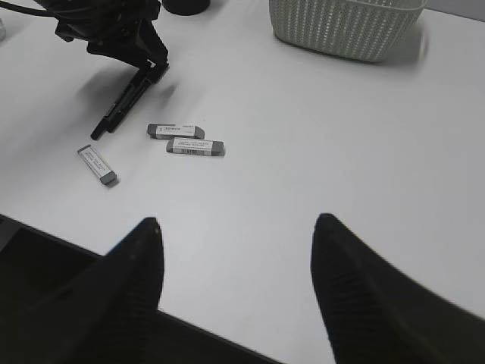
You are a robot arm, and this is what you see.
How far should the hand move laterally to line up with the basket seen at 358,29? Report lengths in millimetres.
Right by 157mm.

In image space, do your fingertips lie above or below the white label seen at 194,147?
Below.

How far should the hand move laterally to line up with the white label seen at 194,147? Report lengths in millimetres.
Left by 45mm.

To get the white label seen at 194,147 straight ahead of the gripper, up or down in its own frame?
Down.

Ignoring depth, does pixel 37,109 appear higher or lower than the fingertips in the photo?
Higher.

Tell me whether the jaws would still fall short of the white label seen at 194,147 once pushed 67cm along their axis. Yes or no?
No.

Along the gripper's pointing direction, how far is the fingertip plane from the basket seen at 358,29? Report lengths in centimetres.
Approximately 40.0cm.

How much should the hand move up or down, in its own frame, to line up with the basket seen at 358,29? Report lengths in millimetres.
Up by 36mm.

